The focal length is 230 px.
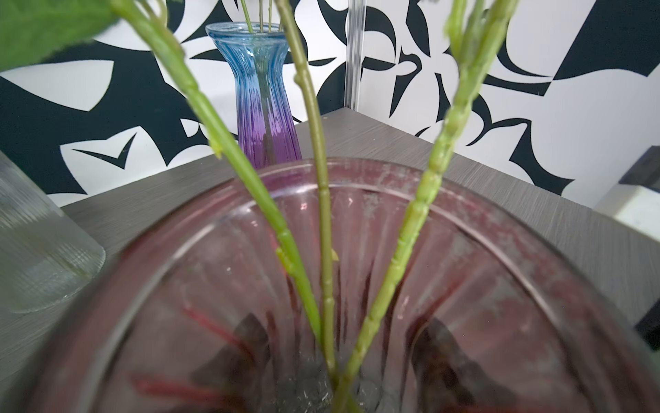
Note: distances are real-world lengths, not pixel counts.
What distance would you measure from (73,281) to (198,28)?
1.344 feet

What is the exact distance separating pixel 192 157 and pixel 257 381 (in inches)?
20.69

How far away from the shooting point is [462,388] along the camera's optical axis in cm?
6.2

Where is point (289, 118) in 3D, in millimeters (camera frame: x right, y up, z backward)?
(-72, 110, -344)

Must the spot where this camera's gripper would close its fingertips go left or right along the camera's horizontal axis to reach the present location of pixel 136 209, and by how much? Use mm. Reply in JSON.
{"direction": "left", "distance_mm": 319}

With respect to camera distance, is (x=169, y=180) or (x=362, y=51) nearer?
(x=169, y=180)

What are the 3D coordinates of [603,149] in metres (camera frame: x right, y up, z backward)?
(0.476, 0.080, -0.413)

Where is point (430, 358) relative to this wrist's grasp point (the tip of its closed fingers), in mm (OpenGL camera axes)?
(34, -4, 10)

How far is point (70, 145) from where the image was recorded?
0.364m

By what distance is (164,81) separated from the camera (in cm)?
41.4

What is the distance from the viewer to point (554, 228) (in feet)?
1.200

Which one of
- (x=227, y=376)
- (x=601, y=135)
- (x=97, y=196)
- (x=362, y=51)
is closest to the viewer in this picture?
(x=227, y=376)

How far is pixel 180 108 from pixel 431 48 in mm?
560

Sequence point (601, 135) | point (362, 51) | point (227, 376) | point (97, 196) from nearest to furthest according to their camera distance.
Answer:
point (227, 376) < point (97, 196) < point (601, 135) < point (362, 51)

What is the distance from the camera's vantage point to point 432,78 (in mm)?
569

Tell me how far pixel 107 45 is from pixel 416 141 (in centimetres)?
58.9

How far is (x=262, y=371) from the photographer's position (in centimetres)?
8.3

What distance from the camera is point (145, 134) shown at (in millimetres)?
425

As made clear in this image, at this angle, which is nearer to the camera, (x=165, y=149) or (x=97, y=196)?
(x=97, y=196)

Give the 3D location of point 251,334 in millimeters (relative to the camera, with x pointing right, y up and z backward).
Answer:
(-33, -48, -87)

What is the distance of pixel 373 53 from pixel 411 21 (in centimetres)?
12.8

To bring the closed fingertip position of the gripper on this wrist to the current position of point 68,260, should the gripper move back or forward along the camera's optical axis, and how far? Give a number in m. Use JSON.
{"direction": "forward", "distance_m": 0.159}

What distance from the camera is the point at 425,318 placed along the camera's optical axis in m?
0.083

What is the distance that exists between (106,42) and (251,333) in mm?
491

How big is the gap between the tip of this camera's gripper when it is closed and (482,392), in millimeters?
52

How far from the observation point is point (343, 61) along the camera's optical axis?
2.251ft

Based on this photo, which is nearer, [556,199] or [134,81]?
[134,81]
